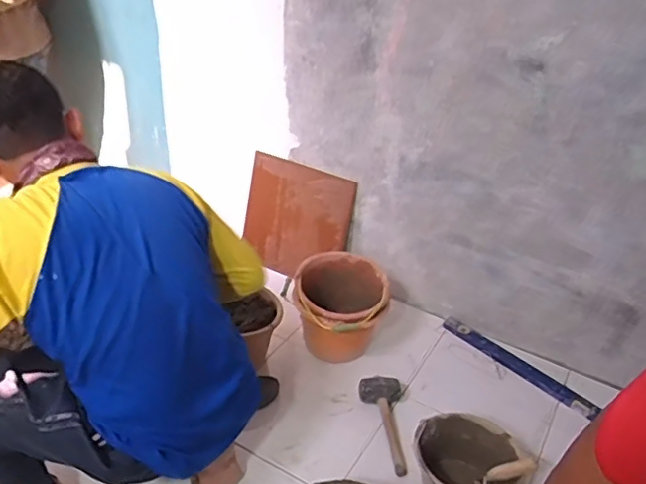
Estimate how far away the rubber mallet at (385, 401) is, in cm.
150.1
